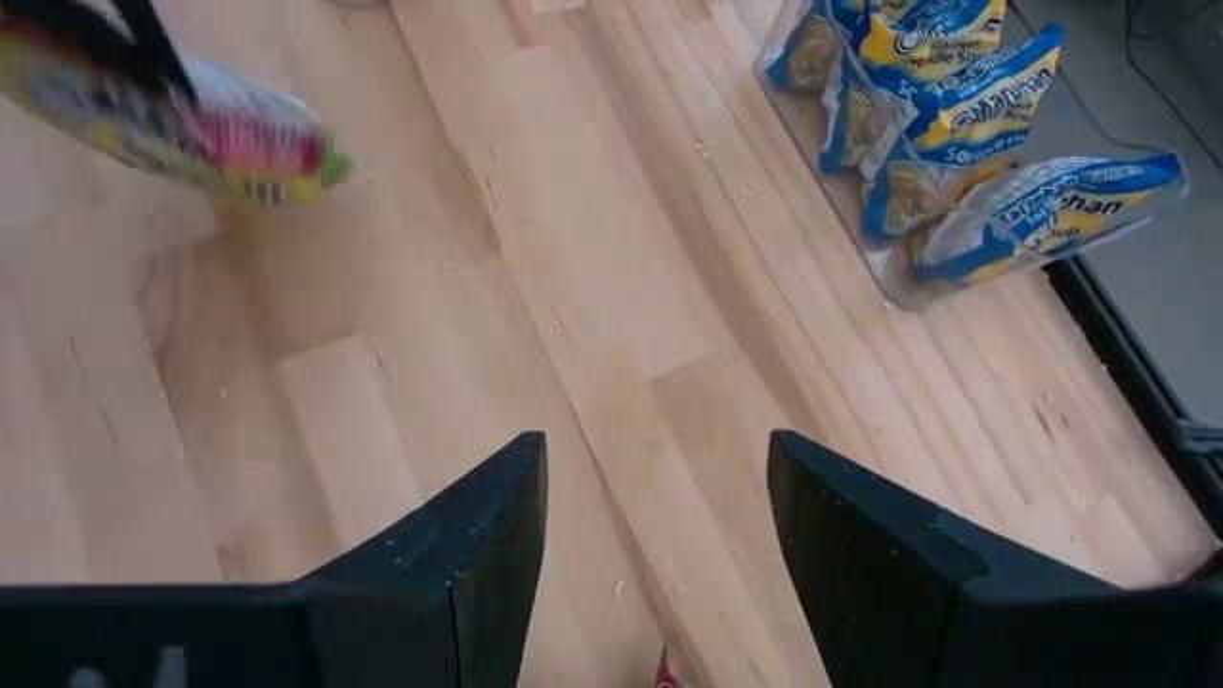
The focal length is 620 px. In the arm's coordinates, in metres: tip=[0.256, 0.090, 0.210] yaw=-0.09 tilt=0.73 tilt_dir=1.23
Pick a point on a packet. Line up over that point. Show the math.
Packet: pixel (1063, 201)
Where the gripper would land: (530, 526)
Gap right in the image ~ 0.304 m
Gap up in the image ~ 0.189 m
Image right, in the arm's axes = (cos(yaw), sin(yaw)) = (cos(-0.09), sin(-0.09)) = (0.996, -0.090)
Image up, in the arm's axes = (-sin(yaw), cos(yaw)) = (0.090, 0.996)
Move = gap right * image right + gap up * image up = 0.304 * (0.996, -0.090) + 0.189 * (0.090, 0.996) = (0.320, 0.161) m
New position = tip + move = (0.256, 0.090) + (0.320, 0.161) = (0.576, 0.251) m
Length of the move = sqrt(0.320**2 + 0.161**2) = 0.358 m
Already lined up (within 0.02 m)? 0.358 >= 0.02, so no
